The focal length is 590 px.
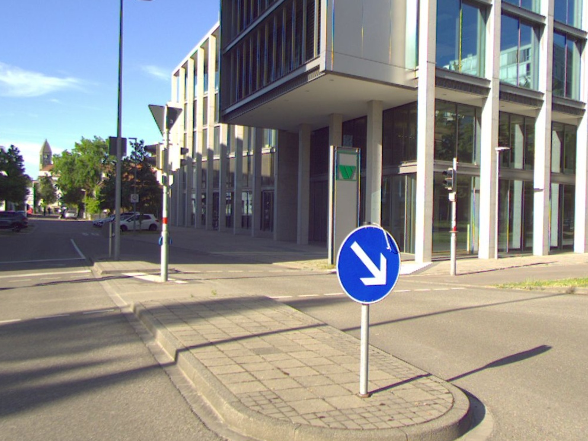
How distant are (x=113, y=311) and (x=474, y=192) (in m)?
21.9

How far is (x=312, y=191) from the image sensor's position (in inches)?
1542

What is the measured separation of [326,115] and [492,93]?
378 inches

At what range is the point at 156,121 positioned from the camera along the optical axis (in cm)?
1381

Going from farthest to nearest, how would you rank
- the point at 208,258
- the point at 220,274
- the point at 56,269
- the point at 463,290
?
1. the point at 208,258
2. the point at 56,269
3. the point at 220,274
4. the point at 463,290

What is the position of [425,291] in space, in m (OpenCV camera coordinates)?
(2.84, 1.48, 12.79)

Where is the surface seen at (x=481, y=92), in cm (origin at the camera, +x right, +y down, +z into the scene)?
(806, -529, 2542)

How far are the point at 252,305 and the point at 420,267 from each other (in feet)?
38.0

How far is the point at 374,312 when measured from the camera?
9.47m

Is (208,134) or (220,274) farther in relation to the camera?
(208,134)

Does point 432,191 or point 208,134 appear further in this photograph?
point 208,134

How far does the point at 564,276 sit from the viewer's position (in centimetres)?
1733

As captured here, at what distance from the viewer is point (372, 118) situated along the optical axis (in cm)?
2649

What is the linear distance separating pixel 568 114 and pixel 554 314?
24082 mm

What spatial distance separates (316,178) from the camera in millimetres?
36790

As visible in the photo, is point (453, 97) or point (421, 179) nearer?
point (421, 179)

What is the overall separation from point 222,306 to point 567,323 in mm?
5055

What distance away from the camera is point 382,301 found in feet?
35.5

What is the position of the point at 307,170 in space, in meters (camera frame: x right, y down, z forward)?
(0.78, -2.79, 33.96)

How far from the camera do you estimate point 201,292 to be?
11.2 meters

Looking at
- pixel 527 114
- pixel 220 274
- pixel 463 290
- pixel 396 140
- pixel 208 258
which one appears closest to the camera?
pixel 463 290

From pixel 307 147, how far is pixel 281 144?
4039 mm

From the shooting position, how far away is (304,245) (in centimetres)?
3054
